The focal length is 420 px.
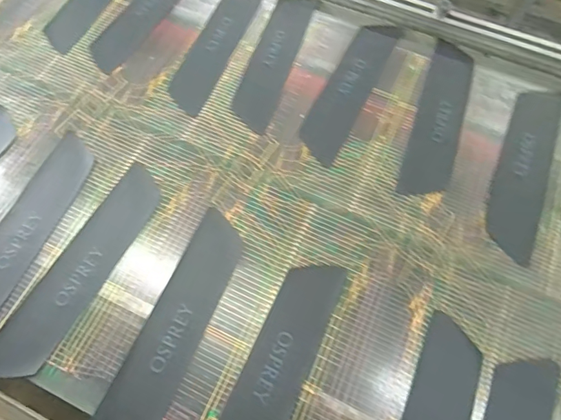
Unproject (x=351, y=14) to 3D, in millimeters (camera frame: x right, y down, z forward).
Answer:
(179, -516, 1185)

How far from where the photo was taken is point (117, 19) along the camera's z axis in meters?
1.083

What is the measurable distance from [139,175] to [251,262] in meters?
0.298

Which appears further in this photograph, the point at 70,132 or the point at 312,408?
the point at 70,132

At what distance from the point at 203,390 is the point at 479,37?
3.617ft

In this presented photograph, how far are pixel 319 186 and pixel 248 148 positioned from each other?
0.175 meters

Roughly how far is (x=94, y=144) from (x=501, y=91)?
96.2 cm

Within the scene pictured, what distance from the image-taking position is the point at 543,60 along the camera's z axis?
1.157 metres

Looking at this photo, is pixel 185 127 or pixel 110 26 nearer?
pixel 185 127

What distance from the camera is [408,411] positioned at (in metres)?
0.728

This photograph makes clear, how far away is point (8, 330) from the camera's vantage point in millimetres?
689

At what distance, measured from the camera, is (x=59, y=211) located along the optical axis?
0.805m

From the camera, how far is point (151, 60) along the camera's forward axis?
103.3cm

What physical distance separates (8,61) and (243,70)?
0.572 meters

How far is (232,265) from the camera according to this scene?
0.802 meters

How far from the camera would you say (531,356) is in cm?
80.4

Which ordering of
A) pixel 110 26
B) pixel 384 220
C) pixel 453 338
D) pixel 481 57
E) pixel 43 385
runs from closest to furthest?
pixel 43 385
pixel 453 338
pixel 384 220
pixel 110 26
pixel 481 57

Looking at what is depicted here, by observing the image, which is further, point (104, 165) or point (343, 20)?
point (343, 20)

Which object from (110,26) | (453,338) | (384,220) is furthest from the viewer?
(110,26)

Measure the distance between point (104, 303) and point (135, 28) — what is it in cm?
72.7

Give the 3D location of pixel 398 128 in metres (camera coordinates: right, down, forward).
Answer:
(0.258, -0.181, 1.006)

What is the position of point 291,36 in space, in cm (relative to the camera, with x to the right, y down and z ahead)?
(2.0, -44.2, 112.0)

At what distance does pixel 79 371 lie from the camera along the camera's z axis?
67.4 cm
